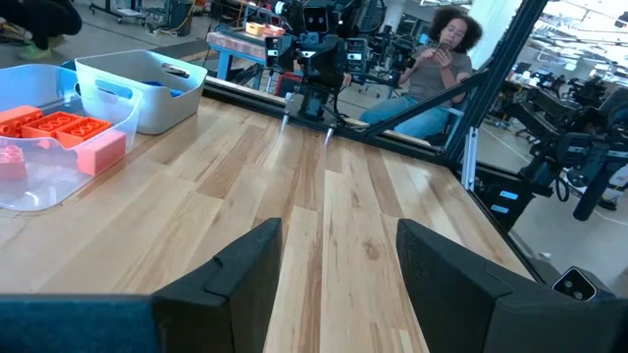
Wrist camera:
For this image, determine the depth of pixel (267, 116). Seen from the camera, pixel (267, 116) lies at a depth of 0.731 meters.
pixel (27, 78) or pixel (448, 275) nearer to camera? Of pixel (27, 78) and pixel (448, 275), the one in front from the camera's view is pixel (448, 275).
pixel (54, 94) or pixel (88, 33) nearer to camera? Comparing how far pixel (54, 94) and pixel (88, 33) are from the camera, the nearer is pixel (54, 94).
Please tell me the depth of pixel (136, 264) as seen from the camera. From the look of it, pixel (136, 264) is 0.282 meters from the camera.
